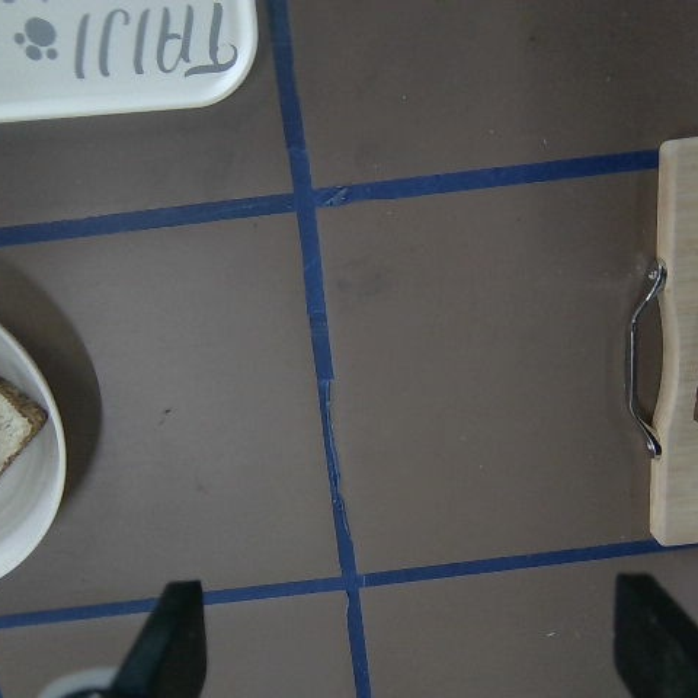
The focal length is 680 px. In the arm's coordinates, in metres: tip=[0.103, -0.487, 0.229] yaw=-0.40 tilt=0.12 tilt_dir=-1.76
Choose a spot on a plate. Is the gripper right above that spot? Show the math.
Plate: pixel (7, 524)
Where the gripper would land: (365, 357)
Offset right in the image ≈ -0.215 m
Offset up in the image ≈ -0.096 m
Image right, in the arm's axes = (cos(yaw), sin(yaw)) = (cos(-0.40), sin(-0.40)) = (0.921, -0.389)
Image up, in the arm's axes = (-sin(yaw), cos(yaw)) = (0.389, 0.921)
Move = offset right · image right + offset up · image up = -0.215 · (0.921, -0.389) + (-0.096) · (0.389, 0.921) = (-0.235, -0.005) m
Goal = tip + move = (0.103, -0.487) + (-0.235, -0.005) = (-0.132, -0.492) m
Length of the move = √((-0.235)² + (-0.005)²) = 0.235 m
Lined up (within 0.02 m)? 0.235 ≥ 0.02, so no
